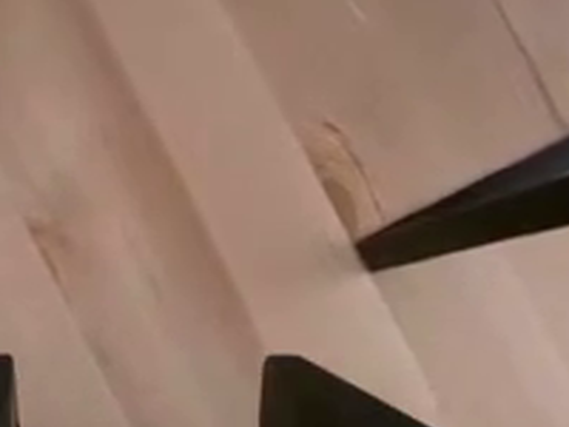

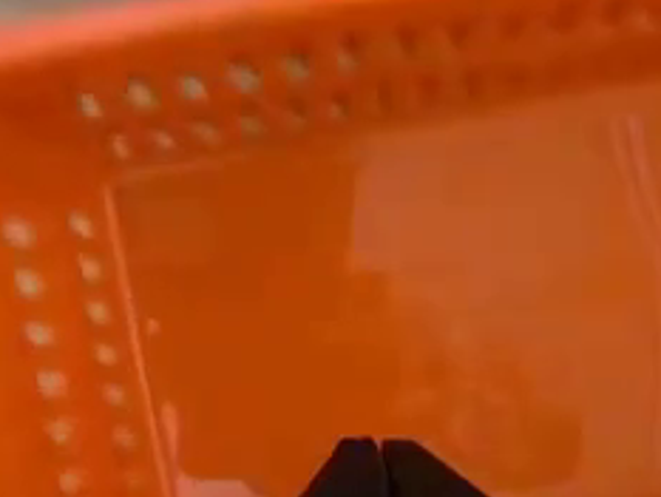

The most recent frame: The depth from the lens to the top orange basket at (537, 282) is 302 millimetres.
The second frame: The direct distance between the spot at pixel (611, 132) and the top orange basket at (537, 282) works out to 53 millimetres.
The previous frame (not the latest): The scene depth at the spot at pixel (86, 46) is 287 millimetres.
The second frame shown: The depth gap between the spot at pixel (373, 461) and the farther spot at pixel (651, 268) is 206 millimetres.
